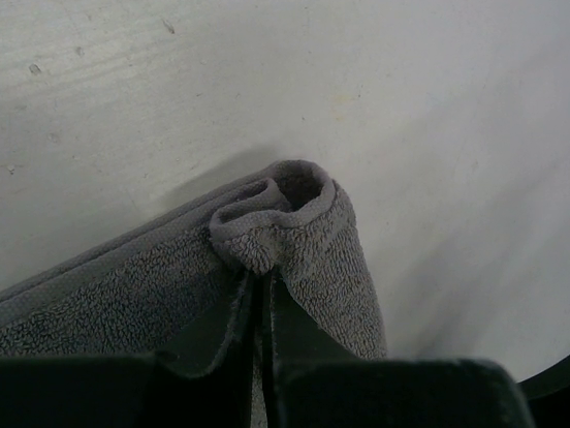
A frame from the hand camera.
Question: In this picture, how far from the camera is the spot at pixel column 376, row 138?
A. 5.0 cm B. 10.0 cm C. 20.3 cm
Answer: C

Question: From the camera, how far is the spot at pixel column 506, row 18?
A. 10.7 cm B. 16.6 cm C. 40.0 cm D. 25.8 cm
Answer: D

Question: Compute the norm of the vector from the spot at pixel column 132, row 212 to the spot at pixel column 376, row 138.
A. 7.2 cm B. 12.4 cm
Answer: B

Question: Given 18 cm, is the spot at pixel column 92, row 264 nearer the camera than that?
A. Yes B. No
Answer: A

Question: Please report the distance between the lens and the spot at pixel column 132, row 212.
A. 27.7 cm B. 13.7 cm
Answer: B

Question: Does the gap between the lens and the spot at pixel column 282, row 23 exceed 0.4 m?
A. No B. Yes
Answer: A

